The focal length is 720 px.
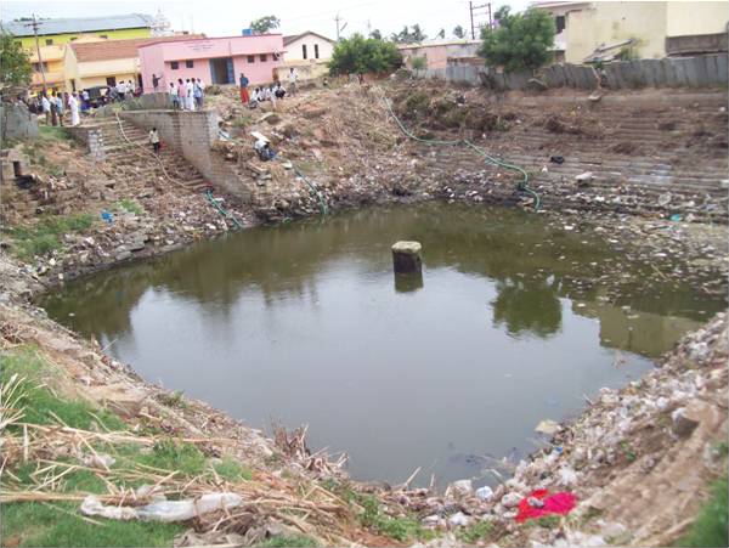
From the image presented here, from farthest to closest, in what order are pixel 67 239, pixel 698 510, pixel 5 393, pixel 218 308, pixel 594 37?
pixel 594 37 > pixel 67 239 > pixel 218 308 > pixel 5 393 > pixel 698 510

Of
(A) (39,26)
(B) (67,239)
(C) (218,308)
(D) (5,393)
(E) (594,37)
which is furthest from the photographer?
(A) (39,26)

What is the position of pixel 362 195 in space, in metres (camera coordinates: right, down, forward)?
(-0.05, -2.04, 18.66)

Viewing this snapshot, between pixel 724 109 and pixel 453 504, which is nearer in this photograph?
pixel 453 504

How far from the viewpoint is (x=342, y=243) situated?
15797 mm

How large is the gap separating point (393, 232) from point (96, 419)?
1088 centimetres

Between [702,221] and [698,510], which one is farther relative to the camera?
[702,221]

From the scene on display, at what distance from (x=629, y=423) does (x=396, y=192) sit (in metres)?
13.5

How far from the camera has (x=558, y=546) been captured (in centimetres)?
457

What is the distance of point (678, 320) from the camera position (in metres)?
9.86

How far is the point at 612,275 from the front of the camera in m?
11.7

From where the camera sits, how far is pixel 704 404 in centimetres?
508

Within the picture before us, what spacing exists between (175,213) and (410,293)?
7.27 m

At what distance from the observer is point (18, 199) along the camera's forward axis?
1505 cm

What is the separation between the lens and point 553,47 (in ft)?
64.0

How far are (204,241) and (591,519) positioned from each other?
12938mm

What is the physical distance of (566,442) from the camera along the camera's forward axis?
670 centimetres

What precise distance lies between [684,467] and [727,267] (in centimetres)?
757

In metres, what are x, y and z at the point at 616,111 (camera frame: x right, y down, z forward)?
(5.88, -3.80, 16.89)

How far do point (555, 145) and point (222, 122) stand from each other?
28.1ft

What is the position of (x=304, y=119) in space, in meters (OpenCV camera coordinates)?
(-1.67, -4.28, 20.08)

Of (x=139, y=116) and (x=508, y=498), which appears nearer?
(x=508, y=498)

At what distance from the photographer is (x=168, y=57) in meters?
25.5
